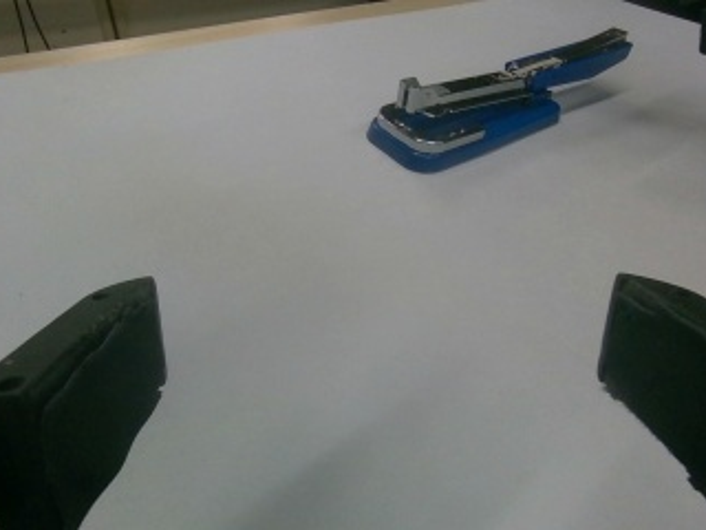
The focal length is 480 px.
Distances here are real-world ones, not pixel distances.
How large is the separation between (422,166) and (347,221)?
0.210 feet

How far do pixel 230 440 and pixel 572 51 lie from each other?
334 millimetres

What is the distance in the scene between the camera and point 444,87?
28.1 centimetres

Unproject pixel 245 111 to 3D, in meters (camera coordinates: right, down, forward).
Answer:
(-0.070, -0.100, 0.308)

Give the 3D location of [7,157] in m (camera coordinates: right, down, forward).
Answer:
(-0.188, -0.058, 0.249)

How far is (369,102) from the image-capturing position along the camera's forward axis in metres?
0.33

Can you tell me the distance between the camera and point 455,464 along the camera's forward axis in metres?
0.15

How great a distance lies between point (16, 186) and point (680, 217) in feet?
1.14

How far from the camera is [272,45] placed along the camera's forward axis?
15.57 inches

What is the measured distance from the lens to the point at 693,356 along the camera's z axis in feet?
0.24

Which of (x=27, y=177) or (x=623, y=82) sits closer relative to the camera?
(x=27, y=177)

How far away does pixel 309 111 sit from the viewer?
12.38 inches

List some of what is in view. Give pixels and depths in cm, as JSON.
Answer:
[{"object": "stapler", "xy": [484, 113], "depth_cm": 29.8}]

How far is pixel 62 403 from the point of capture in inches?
2.39

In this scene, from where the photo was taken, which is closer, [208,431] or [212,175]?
[208,431]

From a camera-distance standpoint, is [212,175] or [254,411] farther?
[212,175]

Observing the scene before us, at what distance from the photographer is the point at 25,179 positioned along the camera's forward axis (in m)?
0.24

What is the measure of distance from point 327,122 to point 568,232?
0.16 m
